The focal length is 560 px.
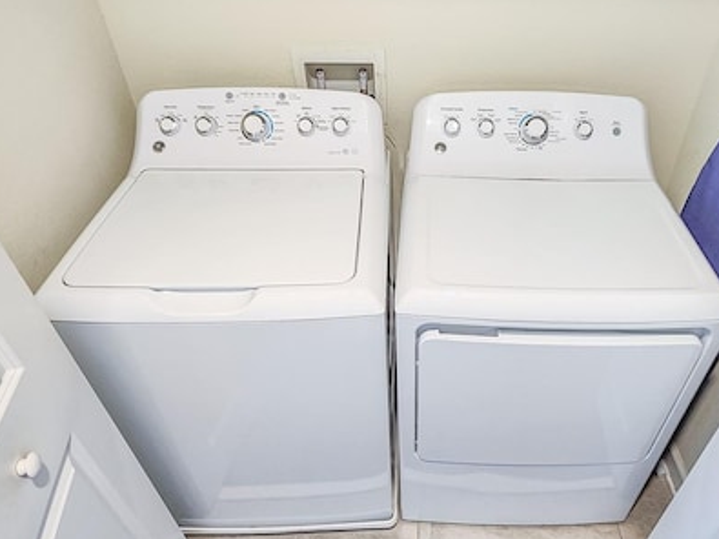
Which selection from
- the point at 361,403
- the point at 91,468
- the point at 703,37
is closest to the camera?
the point at 91,468

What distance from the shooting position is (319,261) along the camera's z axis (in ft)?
3.59

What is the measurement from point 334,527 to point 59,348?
3.43 ft

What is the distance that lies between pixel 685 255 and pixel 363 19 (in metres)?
0.97

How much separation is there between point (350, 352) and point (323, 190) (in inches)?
16.2

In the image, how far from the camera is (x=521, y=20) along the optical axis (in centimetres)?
144

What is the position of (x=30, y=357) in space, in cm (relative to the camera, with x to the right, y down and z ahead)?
(-48, 13, 83)

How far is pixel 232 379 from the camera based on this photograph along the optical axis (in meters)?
1.14

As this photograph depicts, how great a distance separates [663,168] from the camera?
1722mm

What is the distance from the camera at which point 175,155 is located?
4.65ft

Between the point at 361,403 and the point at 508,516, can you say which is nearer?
the point at 361,403

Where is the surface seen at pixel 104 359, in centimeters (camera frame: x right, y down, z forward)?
(-50, 17, 111)

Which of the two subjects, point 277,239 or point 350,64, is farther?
point 350,64

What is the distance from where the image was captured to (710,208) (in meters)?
1.32

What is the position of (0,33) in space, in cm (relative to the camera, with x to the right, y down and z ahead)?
(-71, -47, 111)

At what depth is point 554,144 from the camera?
1.38 m

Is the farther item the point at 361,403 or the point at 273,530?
the point at 273,530

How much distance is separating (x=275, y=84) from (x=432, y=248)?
2.51 ft

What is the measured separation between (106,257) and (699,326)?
1.15 metres

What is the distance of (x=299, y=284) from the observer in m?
1.04

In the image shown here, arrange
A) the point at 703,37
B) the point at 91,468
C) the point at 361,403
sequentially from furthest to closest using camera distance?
the point at 703,37
the point at 361,403
the point at 91,468

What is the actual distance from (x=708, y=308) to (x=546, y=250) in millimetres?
304

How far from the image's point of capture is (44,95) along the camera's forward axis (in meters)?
1.23
